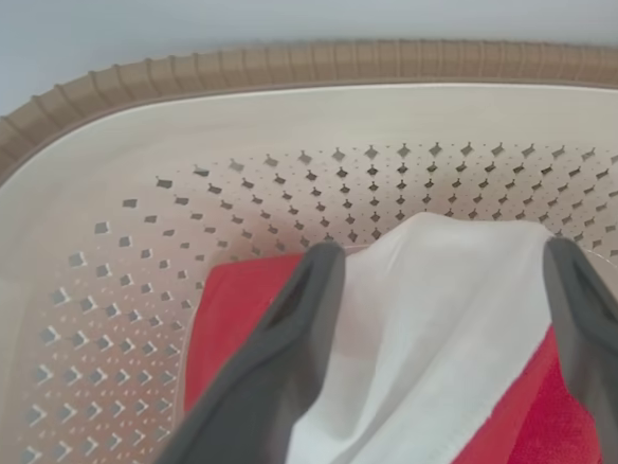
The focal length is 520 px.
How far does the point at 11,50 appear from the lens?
20.1 cm

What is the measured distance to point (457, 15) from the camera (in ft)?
0.542

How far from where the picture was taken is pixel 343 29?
0.179 m

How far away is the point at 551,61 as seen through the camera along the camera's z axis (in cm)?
16.7

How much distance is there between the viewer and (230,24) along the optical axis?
0.181 m

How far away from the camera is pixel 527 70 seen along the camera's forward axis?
0.168 m

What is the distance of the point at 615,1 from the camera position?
0.151 m

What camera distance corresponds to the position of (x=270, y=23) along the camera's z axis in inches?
7.04
